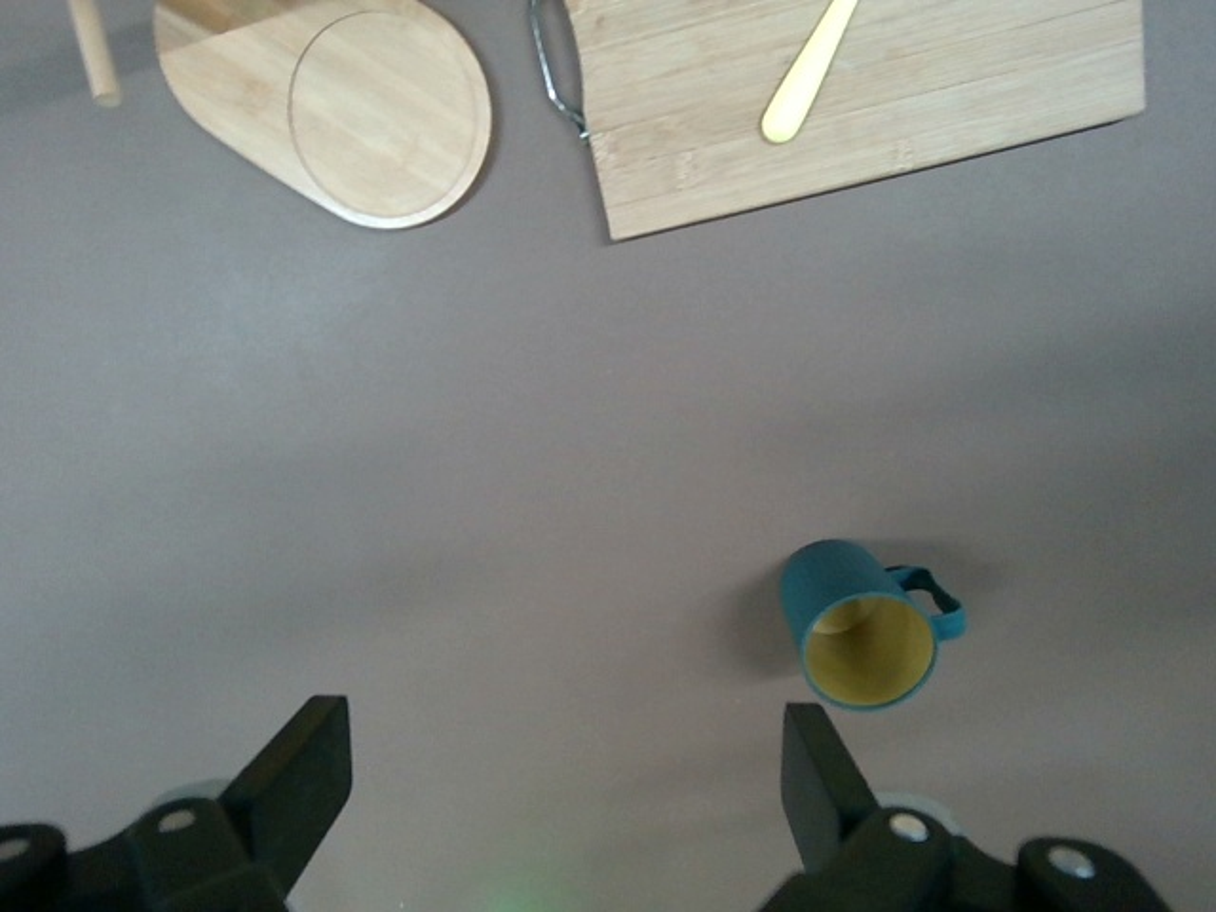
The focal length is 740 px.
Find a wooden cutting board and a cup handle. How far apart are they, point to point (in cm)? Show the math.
Wooden cutting board: pixel (935, 80), depth ≈ 43.9 cm
Cup handle: pixel (952, 618), depth ≈ 45.8 cm
Offset in the image plane ≈ 32.7 cm
Depth offset = 45.8 − 43.9 = 1.9 cm
Total distance = √(offset in the image plane² + depth offset²) = √(32.7² + 1.9²) = 32.8 cm
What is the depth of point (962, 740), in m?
0.571
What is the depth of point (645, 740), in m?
0.581
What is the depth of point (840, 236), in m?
0.479
